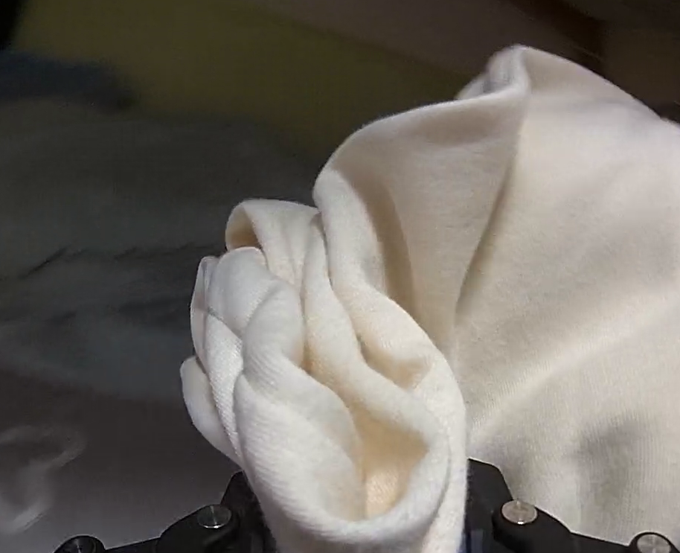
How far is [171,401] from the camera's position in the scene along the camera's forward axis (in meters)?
0.49

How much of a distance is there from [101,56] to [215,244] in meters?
0.58

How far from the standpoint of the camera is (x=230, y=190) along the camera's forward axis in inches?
29.92

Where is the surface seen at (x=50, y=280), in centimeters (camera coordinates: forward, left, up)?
(54.5, 40.3, 0.2)

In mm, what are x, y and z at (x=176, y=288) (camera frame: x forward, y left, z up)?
(648, 242, -15)

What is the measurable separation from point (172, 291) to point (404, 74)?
31.40 inches

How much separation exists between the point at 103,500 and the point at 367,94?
1.02m

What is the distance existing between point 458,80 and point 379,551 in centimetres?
124.6

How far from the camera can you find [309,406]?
2.88 inches

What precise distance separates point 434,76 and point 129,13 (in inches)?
30.20

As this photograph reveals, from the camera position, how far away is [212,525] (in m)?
0.07

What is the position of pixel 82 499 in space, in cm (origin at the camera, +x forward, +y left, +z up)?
(32.3, 23.1, -19.1)

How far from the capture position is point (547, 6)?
3.299 feet

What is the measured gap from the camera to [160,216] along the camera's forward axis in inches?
25.67

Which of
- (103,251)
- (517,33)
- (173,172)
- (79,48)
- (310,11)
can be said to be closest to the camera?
(103,251)

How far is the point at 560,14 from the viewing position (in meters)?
1.02

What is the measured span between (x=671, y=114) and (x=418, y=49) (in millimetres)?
637

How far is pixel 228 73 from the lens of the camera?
0.95 meters

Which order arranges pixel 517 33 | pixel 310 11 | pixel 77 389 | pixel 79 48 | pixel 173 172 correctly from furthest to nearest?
pixel 517 33 → pixel 310 11 → pixel 79 48 → pixel 173 172 → pixel 77 389

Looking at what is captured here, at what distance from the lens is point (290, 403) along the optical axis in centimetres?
7.3

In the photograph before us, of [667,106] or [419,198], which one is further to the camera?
[667,106]

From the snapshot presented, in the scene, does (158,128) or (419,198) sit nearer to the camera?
(419,198)

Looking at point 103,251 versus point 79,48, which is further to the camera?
point 79,48
